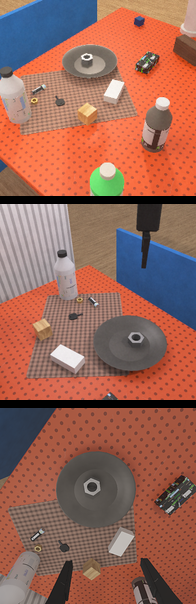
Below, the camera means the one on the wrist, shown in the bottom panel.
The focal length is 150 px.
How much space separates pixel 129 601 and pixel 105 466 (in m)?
0.524

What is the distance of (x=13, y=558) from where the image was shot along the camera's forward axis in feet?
1.556

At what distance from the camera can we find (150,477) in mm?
383

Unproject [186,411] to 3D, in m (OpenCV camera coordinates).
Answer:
(0.193, -0.205, 0.328)

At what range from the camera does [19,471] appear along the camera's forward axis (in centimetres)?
36.6

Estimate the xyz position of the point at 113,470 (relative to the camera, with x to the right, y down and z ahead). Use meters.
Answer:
(0.037, -0.086, 0.363)

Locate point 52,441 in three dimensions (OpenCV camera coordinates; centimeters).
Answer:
(-10.6, -14.9, 34.1)

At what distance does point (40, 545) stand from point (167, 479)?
408 millimetres

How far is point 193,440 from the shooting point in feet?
1.152

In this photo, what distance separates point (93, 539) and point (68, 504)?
0.139m

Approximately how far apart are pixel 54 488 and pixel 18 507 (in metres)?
0.118

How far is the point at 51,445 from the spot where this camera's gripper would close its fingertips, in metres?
0.308

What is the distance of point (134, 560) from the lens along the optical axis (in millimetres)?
493

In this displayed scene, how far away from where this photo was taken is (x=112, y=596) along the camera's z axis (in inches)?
22.19

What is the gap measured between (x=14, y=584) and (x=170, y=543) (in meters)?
0.452

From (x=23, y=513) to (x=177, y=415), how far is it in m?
0.447

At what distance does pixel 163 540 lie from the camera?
1.526 feet

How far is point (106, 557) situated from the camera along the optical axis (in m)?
0.484

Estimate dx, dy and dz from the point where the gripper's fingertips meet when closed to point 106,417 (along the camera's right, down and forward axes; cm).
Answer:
(1.1, -24.5, 19.2)

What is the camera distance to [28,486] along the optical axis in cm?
38.2
